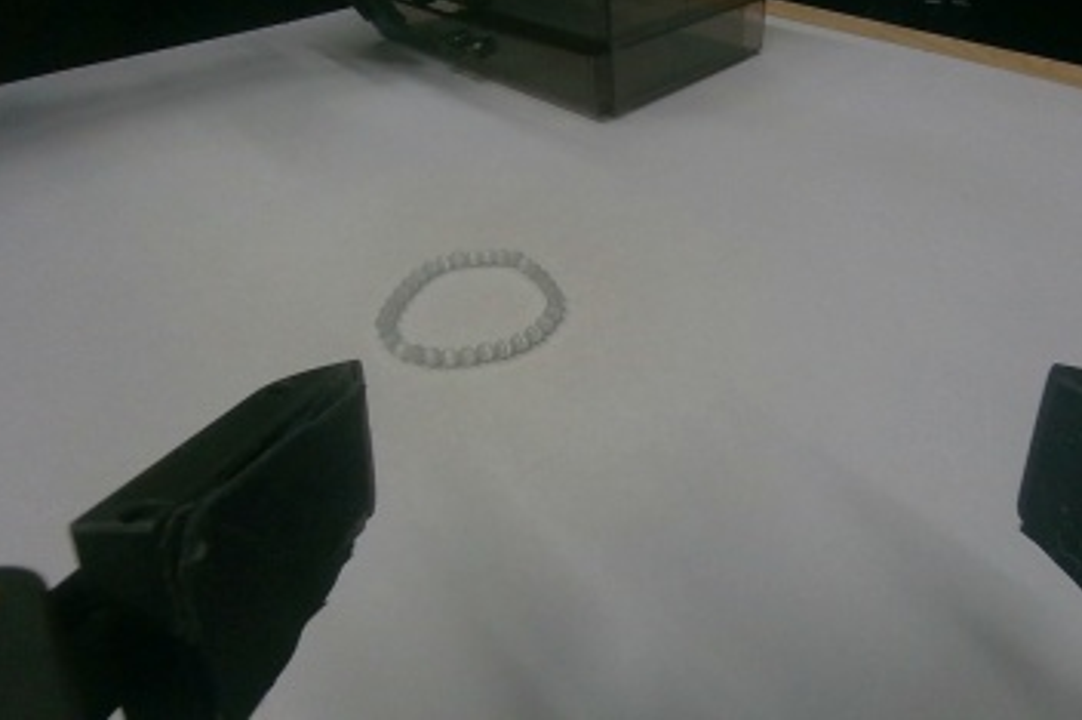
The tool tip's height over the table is 6.6 centimetres.
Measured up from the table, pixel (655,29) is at 3.7 centimetres.
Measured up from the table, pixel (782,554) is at 0.0 centimetres.
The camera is 14.7 centimetres above the table.
